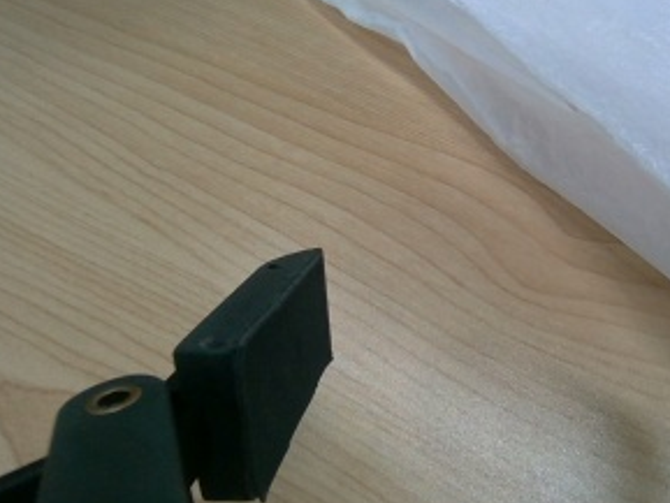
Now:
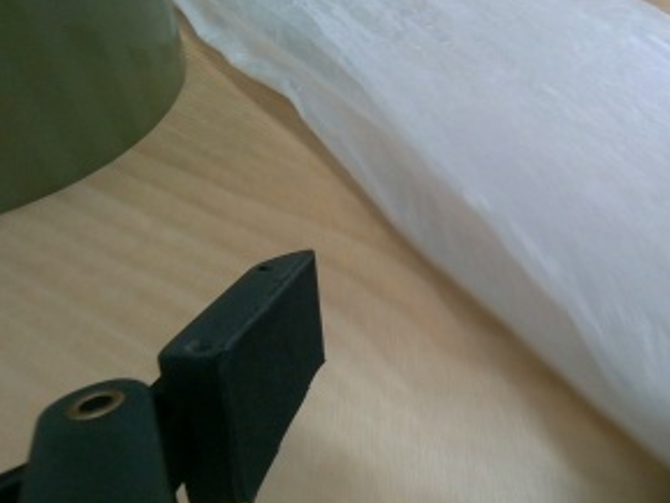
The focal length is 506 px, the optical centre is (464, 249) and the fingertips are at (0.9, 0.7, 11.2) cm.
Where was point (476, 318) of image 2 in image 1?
[584, 228]
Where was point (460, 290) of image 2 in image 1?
[566, 205]
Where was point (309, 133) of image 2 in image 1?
[421, 74]
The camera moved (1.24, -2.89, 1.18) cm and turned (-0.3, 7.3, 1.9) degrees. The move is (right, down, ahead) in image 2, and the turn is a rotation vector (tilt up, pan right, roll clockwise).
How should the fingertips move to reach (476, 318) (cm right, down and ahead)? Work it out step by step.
Match in image 1: (584, 228)
Lens distortion: small
Corrected for the turn = (584, 228) rotated by (0.3, -7.3, -1.9) degrees = (517, 223)
Parallax in y = 223 - 318 = -95 px
Pixels from centre = 223 - 249 = -26 px
Depth = (focal length × move down - pixels from centre × move ahead) / parallax = (506 × (-2.89) - (-26) × 1.18) / (-95) = (-1462.34 - (-30.68)) / (-95) = -1431.66 / (-95) = 15.1 cm
Right of the camera = (x - centre x) × depth / focal length = (476 - 464) × 15.1 / 506 = 0.4 cm
Down from the camera = (y - centre y) × depth / focal length = (318 - 249) × 15.1 / 506 = 2.1 cm
Offset = (right, down, depth) - fingertips = (0.4, 2.1, 15.1) - (0.9, 0.7, 11.2) = (-0.5, 1.4, 3.9) cm
Would closing now pinch that exact spot? no
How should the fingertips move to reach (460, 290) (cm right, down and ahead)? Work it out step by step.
Match in image 1: (566, 205)
Lens distortion: small
Corrected for the turn = (566, 205) rotated by (0.3, -7.3, -1.9) degrees = (499, 201)
Parallax in y = 201 - 290 = -89 px
Pixels from centre = 201 - 249 = -48 px
Depth = (focal length × move down - pixels from centre × move ahead) / parallax = (506 × (-2.89) - (-48) × 1.18) / (-89) = (-1462.34 - (-56.64)) / (-89) = -1405.7 / (-89) = 15.8 cm
Right of the camera = (x - centre x) × depth / focal length = (460 - 464) × 15.8 / 506 = -0.1 cm
Down from the camera = (y - centre y) × depth / focal length = (290 - 249) × 15.8 / 506 = 1.3 cm
Offset = (right, down, depth) - fingertips = (-0.1, 1.3, 15.8) - (0.9, 0.7, 11.2) = (-1.0, 0.6, 4.6) cm
Would closing now pinch that exact spot? no
